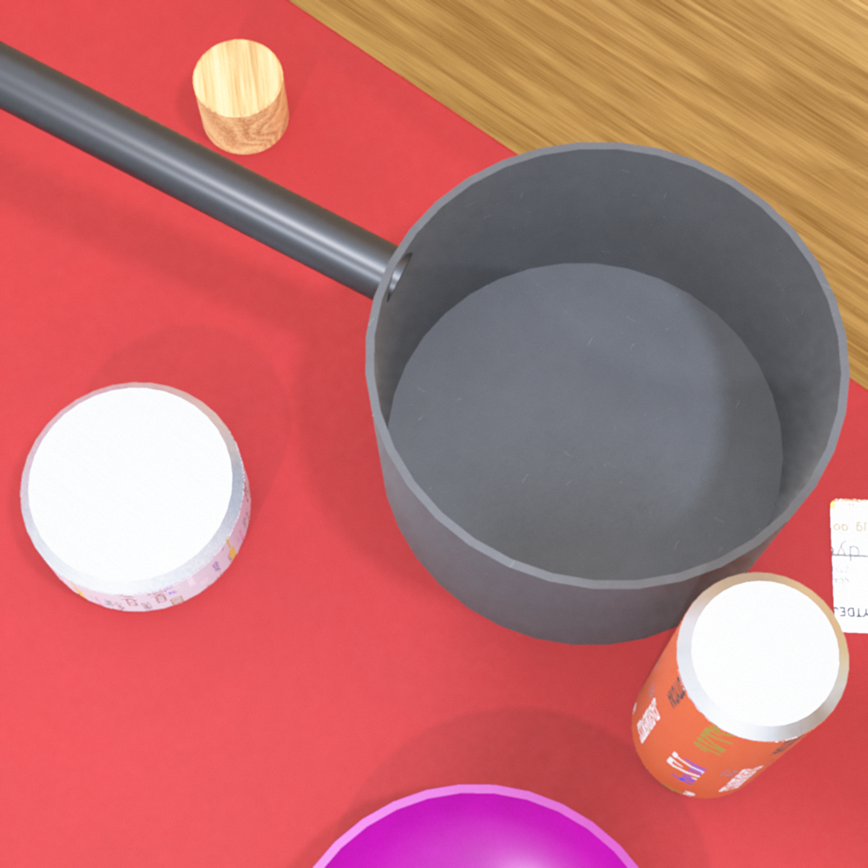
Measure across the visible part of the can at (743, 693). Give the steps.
Actual span: about 5.0 cm
Opposite edges: (677, 627), (794, 744)
Span in the image = sqrt((794 - 677)^2 + (744 - 627)^2) = 165 px
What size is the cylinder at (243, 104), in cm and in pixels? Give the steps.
Actual span: about 4.8 cm
Opposite edges: (228, 41), (256, 152)
Span in the image = sqrt((256 - 228)^2 + (152 - 41)^2) = 114 px
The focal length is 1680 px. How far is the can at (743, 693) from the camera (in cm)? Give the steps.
Distance from the camera = focal length * actual span / span in the image = 1680 * 5.0 / 165 = 50.9 cm
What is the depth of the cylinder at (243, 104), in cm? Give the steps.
Distance from the camera = focal length * actual span / span in the image = 1680 * 4.8 / 114 = 70.7 cm
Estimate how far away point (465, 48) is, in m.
1.073
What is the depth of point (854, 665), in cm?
65.0
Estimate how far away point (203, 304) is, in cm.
70.2
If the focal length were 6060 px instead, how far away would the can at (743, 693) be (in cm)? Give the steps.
Distance from the camera = focal length * actual span / span in the image = 6060 * 5.0 / 165 = 183.6 cm
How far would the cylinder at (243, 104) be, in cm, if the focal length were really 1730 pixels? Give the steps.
Distance from the camera = focal length * actual span / span in the image = 1730 * 4.8 / 114 = 72.8 cm
